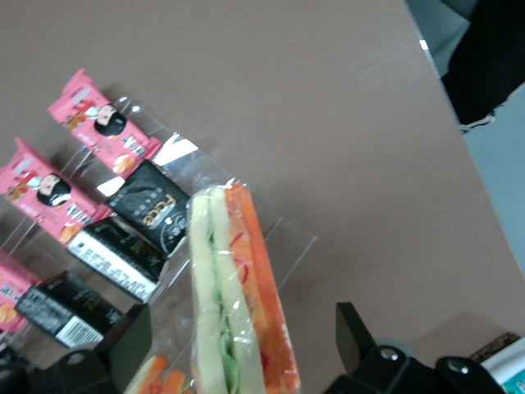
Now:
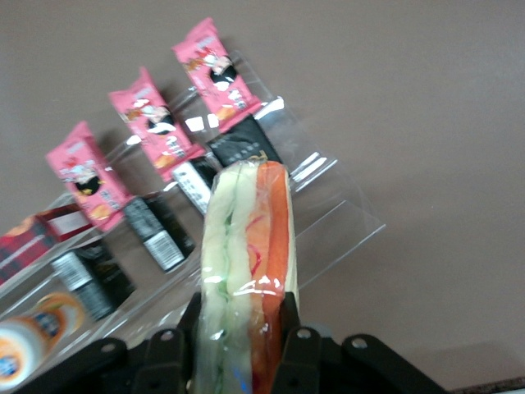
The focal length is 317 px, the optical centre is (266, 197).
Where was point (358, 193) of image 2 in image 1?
[291, 206]
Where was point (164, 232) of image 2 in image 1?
[75, 318]
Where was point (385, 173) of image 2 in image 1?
[311, 179]
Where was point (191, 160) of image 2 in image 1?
[91, 226]
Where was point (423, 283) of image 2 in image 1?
[381, 276]
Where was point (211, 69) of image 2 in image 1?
[96, 121]
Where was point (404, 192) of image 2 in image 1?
[335, 192]
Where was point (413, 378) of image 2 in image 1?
on the gripper
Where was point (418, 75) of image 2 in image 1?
[314, 78]
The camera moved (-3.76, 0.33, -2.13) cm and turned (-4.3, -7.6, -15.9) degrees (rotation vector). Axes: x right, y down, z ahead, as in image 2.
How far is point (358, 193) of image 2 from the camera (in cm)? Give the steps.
In image 1: (291, 206)
Lens distortion: small
Without the rotation = (291, 206) rotated by (4.3, 7.6, 15.9) degrees = (333, 195)
Parallax in x = 333 - 358 = -25 px
Pixels from centre = 333 - 266 = 67 px
Depth = (focal length × move right - pixels from centre × move ahead) / parallax = (317 × (-3.76) - 67 × (-2.13)) / (-25) = (-1191.92 - (-142.71)) / (-25) = -1049.21 / (-25) = 42.0 cm
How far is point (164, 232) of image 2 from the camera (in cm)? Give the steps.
In image 1: (75, 318)
Lens distortion: small
Without the rotation = (75, 318) rotated by (4.3, 7.6, 15.9) degrees = (111, 238)
Parallax in x = 111 - 164 = -53 px
Pixels from centre = 111 - 266 = -155 px
Depth = (focal length × move right - pixels from centre × move ahead) / parallax = (317 × (-3.76) - (-155) × (-2.13)) / (-53) = (-1191.92 - 330.15) / (-53) = -1522.07 / (-53) = 28.7 cm
